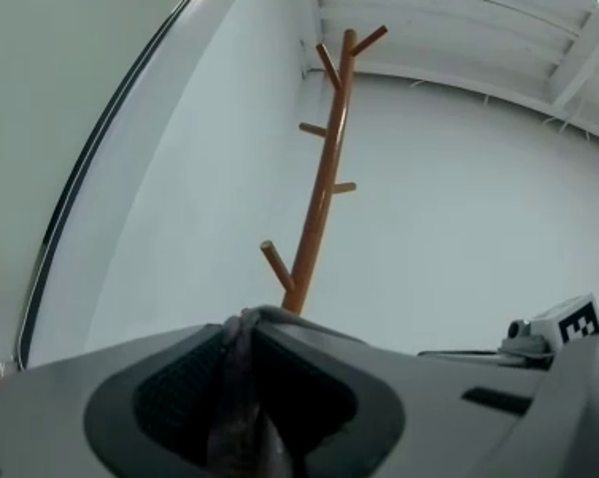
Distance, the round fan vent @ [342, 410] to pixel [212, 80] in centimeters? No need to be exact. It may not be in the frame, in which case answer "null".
null

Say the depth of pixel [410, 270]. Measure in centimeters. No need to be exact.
123

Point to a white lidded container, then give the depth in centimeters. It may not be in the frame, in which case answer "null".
null

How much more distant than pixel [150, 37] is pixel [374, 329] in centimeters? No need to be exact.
72

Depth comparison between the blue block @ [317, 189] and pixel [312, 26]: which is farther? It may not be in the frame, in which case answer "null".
null

